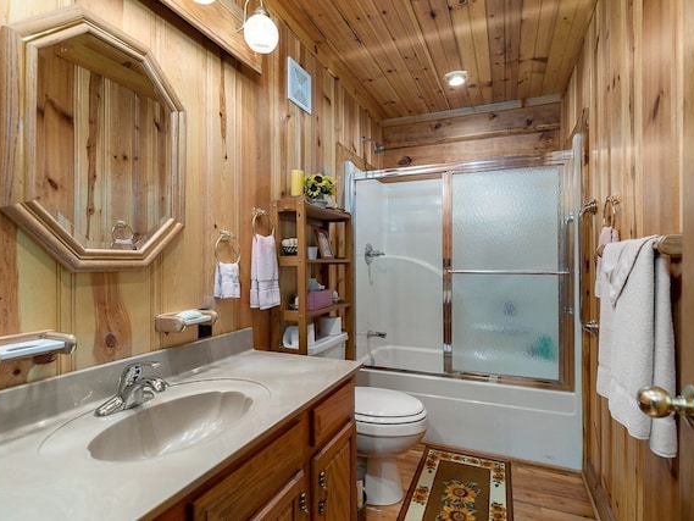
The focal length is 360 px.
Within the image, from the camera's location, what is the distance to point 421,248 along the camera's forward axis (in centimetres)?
276

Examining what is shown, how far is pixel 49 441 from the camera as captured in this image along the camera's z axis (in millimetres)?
796

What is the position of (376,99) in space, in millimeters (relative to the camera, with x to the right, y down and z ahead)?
(238, -1294, 2912)

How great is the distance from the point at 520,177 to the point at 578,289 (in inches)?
31.4

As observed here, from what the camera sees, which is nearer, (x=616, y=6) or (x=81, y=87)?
(x=81, y=87)

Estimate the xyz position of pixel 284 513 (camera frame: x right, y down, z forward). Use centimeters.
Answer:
(-16, 64, 93)

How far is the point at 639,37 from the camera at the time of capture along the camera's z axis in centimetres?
116

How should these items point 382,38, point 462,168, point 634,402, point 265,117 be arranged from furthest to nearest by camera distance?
point 462,168 → point 382,38 → point 265,117 → point 634,402

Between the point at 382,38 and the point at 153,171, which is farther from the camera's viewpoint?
the point at 382,38

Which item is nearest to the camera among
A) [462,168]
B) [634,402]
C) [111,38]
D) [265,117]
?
[634,402]

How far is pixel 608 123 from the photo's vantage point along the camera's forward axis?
4.97 ft

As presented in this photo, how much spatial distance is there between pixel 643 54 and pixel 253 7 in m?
1.53

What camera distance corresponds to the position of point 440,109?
10.2ft

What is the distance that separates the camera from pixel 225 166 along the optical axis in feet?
4.92

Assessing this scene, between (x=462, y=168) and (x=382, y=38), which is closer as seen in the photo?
(x=382, y=38)

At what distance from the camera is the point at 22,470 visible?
2.25ft

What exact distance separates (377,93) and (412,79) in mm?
314

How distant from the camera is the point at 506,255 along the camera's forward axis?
242 cm

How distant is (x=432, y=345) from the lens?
9.06ft

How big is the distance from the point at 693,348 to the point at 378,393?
159 cm

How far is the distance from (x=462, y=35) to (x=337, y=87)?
85cm

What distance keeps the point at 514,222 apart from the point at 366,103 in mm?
1488

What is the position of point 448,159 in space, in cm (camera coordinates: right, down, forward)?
(90, -90, 321)
